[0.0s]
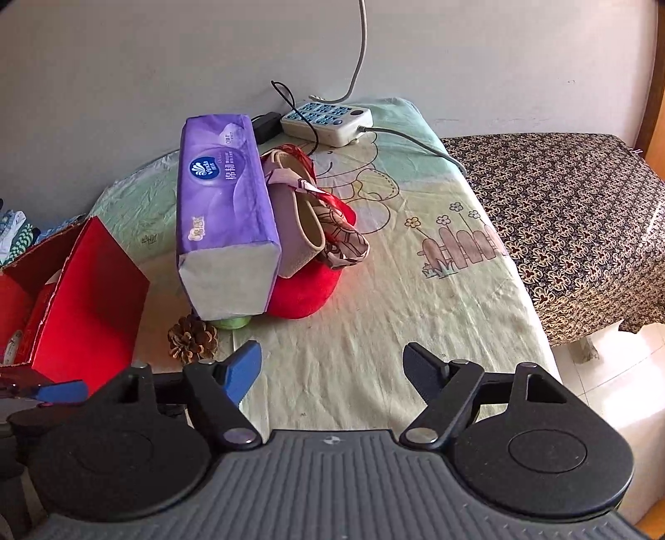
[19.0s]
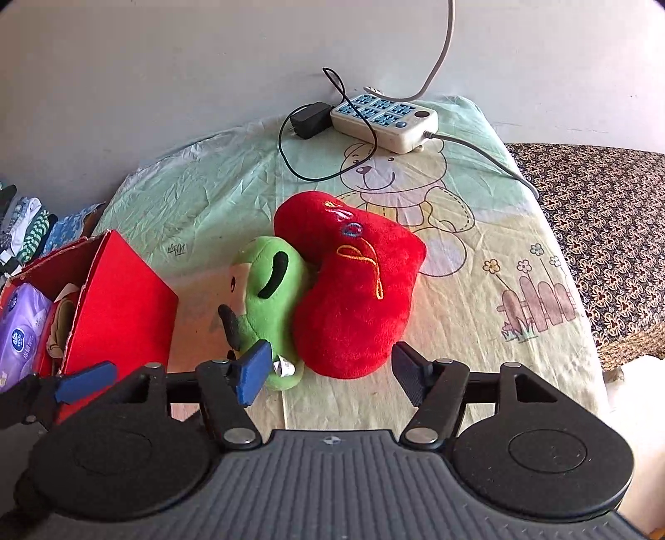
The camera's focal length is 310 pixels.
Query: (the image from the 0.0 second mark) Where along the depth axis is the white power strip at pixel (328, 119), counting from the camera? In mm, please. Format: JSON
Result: {"value_mm": 474}
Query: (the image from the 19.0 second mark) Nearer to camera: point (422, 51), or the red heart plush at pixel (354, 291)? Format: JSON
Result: {"value": "red heart plush at pixel (354, 291)"}
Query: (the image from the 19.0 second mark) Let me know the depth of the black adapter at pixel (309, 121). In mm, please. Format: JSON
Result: {"value_mm": 450}
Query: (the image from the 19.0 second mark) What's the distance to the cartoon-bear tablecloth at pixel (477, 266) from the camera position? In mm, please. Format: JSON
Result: {"value_mm": 278}
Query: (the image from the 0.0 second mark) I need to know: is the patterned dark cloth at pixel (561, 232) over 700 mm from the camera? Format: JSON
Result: {"value": false}
